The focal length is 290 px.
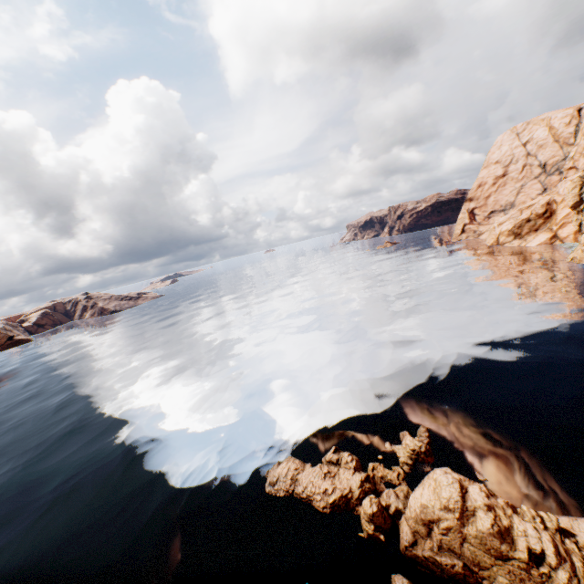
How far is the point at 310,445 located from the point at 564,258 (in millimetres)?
48825

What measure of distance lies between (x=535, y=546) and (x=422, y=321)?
25.7 meters

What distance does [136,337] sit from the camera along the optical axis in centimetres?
6272

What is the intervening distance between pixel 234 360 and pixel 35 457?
19249 millimetres

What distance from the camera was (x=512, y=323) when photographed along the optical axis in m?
27.6

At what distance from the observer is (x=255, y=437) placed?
2042 cm

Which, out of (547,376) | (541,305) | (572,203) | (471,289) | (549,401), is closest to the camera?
(549,401)

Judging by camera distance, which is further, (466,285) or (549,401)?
(466,285)

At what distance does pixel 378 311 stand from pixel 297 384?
62.8ft

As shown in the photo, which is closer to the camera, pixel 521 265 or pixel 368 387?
pixel 368 387

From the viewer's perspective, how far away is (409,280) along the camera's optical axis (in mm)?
53062

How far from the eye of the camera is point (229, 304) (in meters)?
74.1

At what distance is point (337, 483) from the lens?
14391 millimetres

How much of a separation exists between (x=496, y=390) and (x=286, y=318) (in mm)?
32589

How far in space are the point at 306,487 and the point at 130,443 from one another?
1641 centimetres

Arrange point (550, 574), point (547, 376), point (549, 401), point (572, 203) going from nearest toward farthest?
point (550, 574)
point (549, 401)
point (547, 376)
point (572, 203)

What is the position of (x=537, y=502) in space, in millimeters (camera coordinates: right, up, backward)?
(10088, -8661, -12023)

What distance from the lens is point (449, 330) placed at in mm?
29359

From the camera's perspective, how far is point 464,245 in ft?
243

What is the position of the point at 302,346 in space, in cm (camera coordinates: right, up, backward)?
(125, -647, -3478)

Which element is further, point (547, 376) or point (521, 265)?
point (521, 265)

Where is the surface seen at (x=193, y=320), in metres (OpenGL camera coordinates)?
(-21.79, -6.39, -64.88)

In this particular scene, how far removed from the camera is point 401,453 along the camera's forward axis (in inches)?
624
